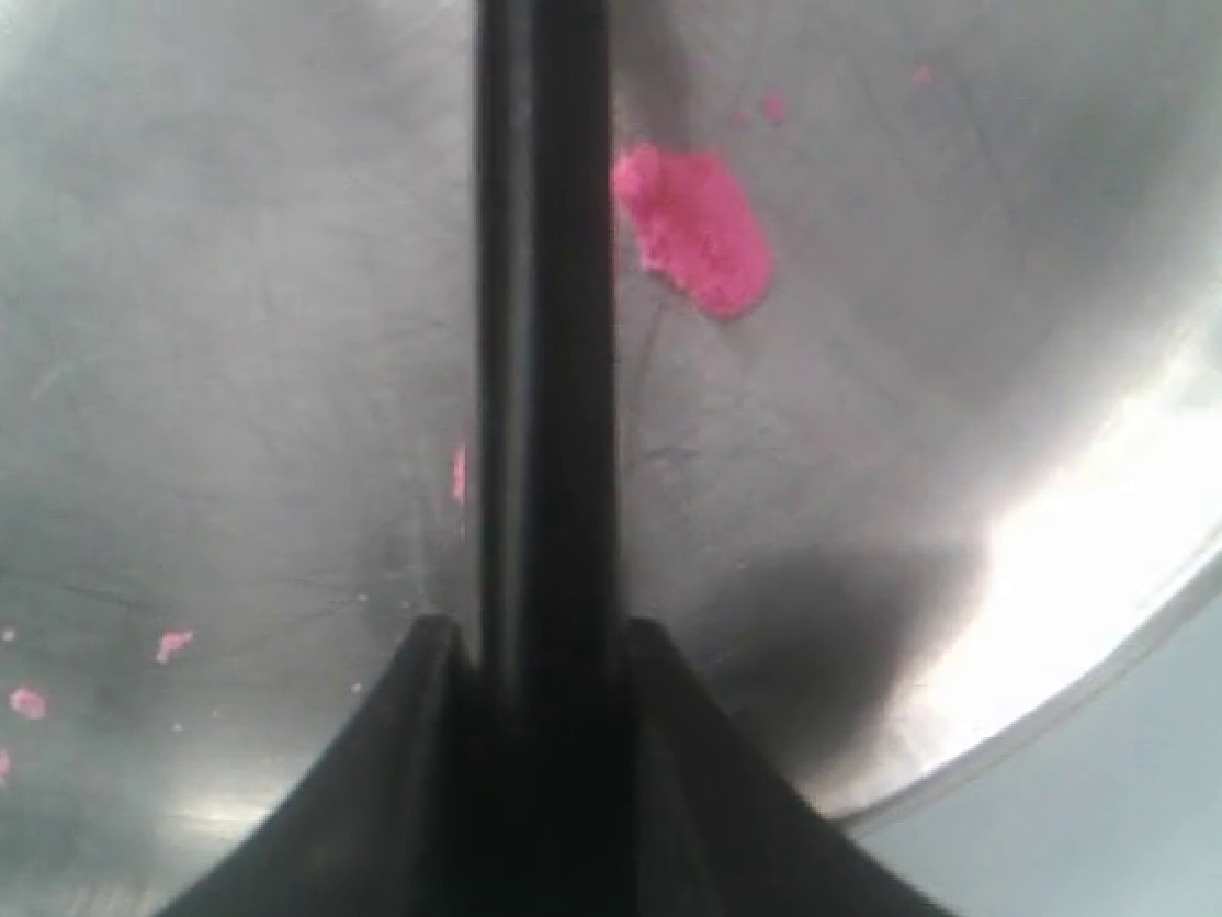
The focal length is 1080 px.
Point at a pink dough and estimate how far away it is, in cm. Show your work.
Position in the image: (685, 207)
Edge pixels: (655, 148), (734, 314)
Size in the image = √((734 - 655)² + (314 - 148)²) = 184 px
Real size ≈ 2.1 cm
Distance from the camera = focal length × real size / size in the image = 1080 × 2.1 / 184 = 12.3 cm
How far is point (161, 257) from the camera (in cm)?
12.6
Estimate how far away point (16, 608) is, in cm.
13.6
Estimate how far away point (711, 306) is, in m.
0.13
